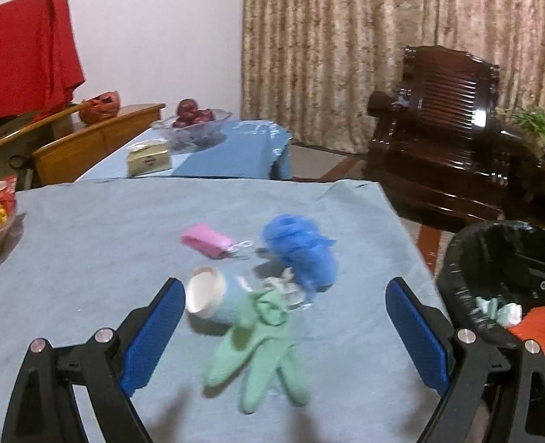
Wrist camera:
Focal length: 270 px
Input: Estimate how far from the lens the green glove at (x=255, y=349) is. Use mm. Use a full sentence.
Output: The depth of the green glove at (x=255, y=349) is 214 mm.
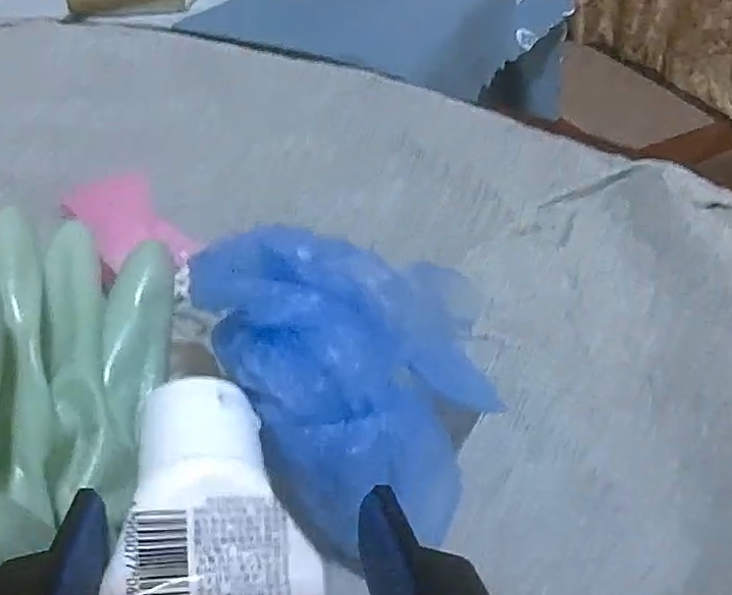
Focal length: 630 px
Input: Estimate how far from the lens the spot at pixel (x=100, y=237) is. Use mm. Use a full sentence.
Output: The depth of the spot at pixel (x=100, y=237) is 233 mm.
